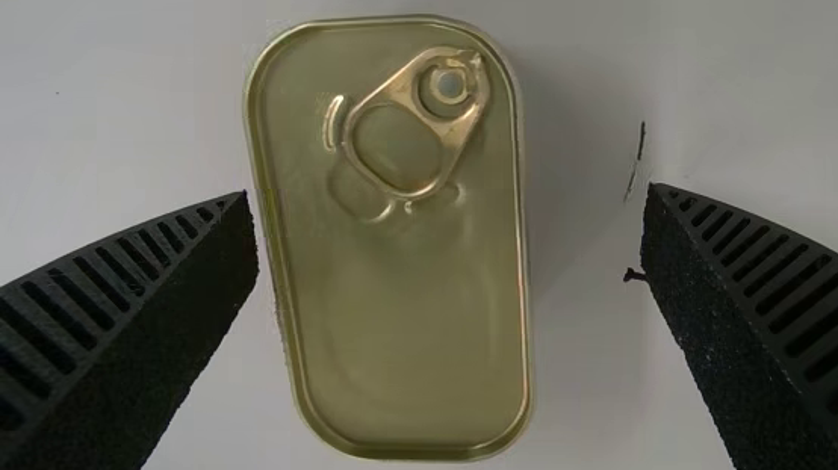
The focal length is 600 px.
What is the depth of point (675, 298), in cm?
11.1
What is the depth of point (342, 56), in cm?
11.9
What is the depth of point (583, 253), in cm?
17.8
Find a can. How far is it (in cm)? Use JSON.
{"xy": [384, 121], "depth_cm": 12.3}
